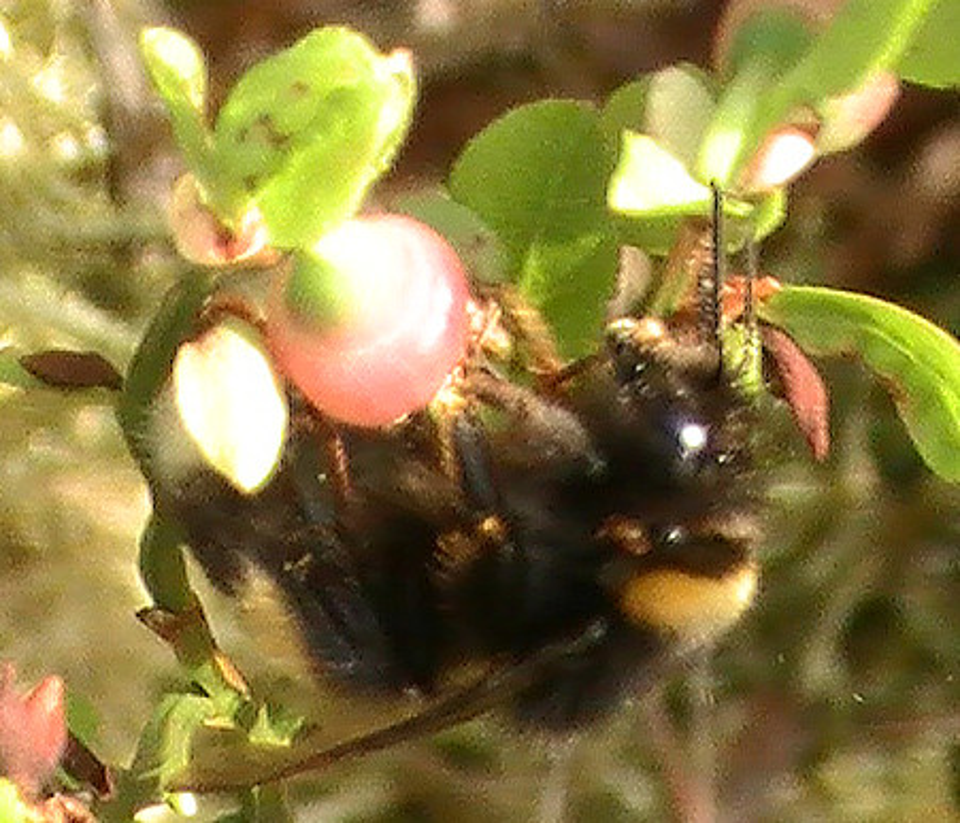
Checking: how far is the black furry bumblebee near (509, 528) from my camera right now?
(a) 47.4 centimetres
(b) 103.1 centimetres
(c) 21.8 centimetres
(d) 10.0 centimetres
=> (d)
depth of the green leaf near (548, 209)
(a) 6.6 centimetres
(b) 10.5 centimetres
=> (b)
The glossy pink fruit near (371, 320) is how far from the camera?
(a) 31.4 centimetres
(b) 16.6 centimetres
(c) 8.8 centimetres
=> (c)
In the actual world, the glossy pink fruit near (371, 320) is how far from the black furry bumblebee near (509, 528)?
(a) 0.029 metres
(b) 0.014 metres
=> (b)
